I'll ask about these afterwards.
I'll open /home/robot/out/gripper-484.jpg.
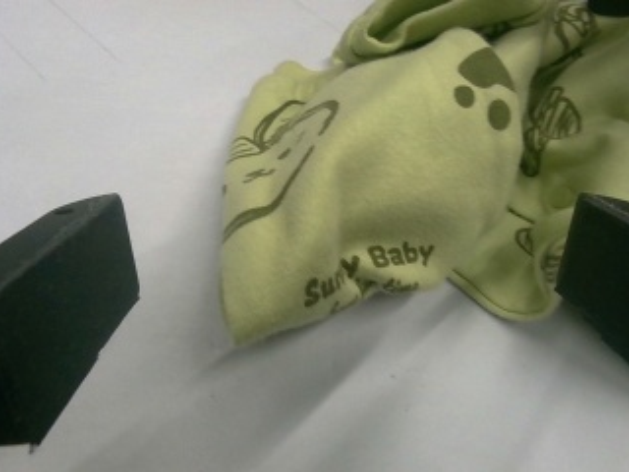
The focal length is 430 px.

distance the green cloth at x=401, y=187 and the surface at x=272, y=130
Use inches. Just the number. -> 2.9
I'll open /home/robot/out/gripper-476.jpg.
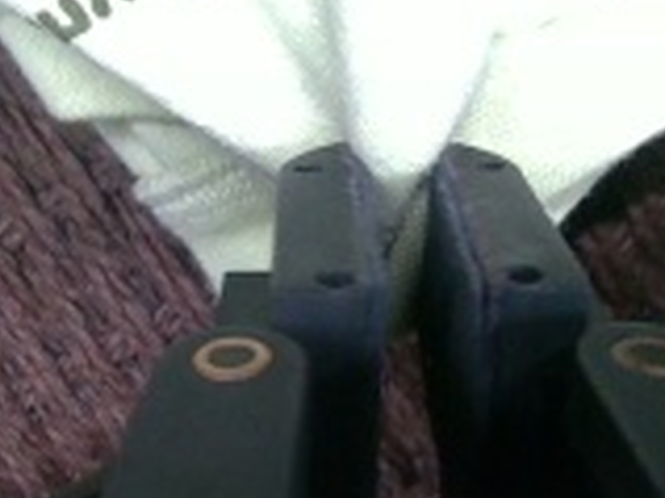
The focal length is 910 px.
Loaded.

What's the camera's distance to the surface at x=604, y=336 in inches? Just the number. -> 3.2
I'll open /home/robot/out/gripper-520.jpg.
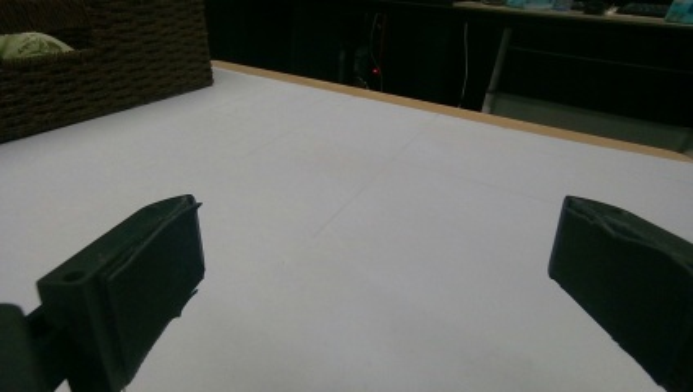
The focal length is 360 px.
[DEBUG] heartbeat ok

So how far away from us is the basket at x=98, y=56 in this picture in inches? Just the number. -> 14.9
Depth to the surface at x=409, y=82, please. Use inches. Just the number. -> 71.3
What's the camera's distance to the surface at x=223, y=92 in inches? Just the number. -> 19.2
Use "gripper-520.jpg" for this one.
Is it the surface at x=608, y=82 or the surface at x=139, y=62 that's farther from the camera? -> surface at x=608, y=82
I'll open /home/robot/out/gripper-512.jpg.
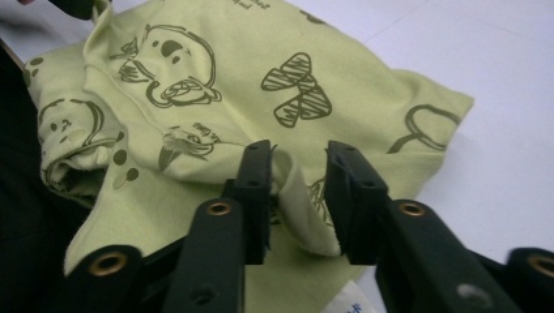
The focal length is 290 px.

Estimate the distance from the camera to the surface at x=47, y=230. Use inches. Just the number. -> 7.2
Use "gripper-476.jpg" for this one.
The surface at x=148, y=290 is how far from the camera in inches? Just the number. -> 6.7
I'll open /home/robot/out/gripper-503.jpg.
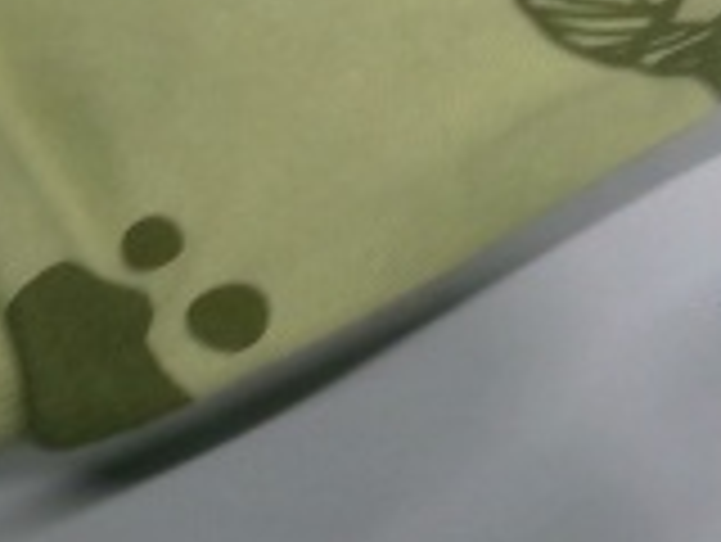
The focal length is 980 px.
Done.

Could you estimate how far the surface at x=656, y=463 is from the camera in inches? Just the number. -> 4.7
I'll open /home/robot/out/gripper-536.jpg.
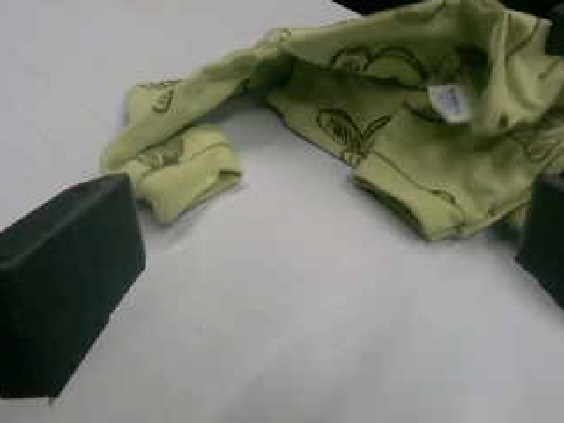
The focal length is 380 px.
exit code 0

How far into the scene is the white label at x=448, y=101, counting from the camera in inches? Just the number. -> 8.2
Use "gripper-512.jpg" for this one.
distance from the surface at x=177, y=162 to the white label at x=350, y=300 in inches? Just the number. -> 3.3
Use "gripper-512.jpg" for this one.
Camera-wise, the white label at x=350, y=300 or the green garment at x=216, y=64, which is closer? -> white label
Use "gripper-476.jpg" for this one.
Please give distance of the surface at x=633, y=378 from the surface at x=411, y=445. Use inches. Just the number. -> 4.1
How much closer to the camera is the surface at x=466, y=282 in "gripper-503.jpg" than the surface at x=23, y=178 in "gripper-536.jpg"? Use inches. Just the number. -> 2.8
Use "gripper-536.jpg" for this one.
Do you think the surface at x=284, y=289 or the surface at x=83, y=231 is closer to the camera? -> surface at x=83, y=231
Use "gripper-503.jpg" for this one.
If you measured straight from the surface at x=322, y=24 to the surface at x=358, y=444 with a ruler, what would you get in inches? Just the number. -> 2.0
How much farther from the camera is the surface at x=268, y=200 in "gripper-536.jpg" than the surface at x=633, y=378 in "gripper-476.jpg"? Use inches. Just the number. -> 5.3
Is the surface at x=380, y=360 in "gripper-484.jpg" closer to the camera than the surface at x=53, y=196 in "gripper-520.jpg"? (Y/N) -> Y
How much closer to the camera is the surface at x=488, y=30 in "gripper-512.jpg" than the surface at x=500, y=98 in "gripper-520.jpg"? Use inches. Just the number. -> 50.4
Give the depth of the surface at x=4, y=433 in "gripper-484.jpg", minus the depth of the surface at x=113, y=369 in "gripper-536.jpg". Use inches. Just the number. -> -3.0
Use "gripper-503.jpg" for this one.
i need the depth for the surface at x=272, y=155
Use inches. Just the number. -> 4.4
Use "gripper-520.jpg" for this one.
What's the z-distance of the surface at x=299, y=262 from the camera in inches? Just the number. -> 8.5
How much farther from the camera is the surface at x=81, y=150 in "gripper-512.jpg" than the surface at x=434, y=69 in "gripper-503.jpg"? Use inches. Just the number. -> 1.1
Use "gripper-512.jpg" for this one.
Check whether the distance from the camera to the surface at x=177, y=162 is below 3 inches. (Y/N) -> N
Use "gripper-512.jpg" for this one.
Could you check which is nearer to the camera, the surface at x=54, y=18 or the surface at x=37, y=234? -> surface at x=37, y=234
